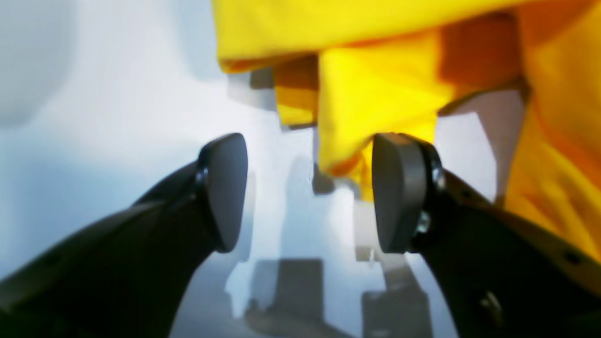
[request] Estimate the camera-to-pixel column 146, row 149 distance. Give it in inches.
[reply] approximately 6.3 in
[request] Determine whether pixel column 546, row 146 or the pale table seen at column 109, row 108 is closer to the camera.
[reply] pixel column 546, row 146
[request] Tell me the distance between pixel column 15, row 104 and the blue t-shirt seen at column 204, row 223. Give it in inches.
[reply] no blue t-shirt in view
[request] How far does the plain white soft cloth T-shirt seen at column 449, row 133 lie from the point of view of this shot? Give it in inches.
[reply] not in frame
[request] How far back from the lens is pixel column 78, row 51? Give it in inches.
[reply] approximately 6.6 in
